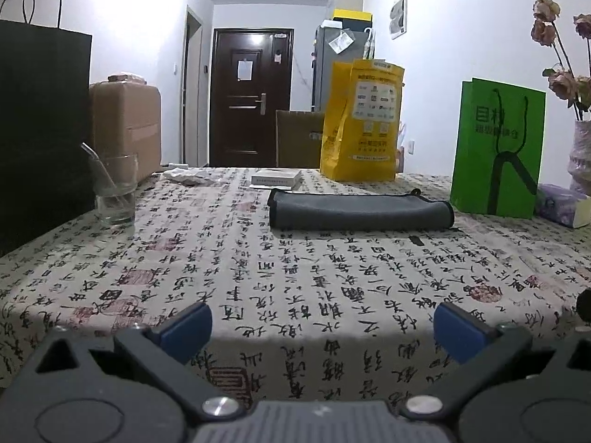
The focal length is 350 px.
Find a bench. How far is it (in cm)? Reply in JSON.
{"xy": [279, 277], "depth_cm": 36.1}
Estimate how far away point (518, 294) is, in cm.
33.8
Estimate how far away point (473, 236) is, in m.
0.523
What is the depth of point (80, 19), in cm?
180.4
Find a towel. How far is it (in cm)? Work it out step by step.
Location: (361, 214)
Endpoints: (268, 209), (454, 211)
Size in pixels = √((454 − 268)² + (211 − 209)²) = 186 px
Actual size ≈ 29.3 cm
Distance from the camera = focal length × actual size / size in pixels = 350 × 29.3 / 186 = 55.1 cm
